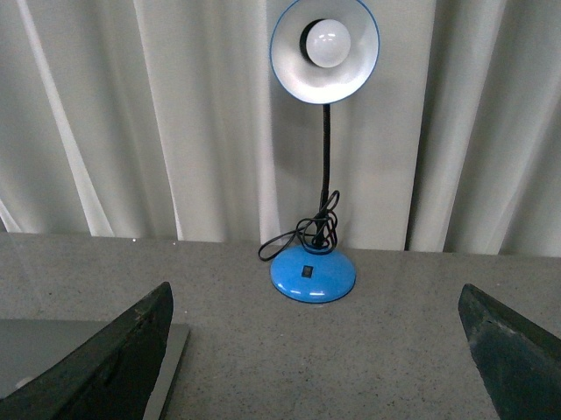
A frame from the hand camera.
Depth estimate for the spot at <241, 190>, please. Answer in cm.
64.6 cm.

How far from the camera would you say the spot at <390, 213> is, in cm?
59.5 cm.

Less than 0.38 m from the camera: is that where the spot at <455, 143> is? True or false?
False.

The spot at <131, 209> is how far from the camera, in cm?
64.7 cm.

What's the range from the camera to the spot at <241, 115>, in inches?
22.4 in.

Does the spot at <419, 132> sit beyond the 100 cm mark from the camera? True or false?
False.

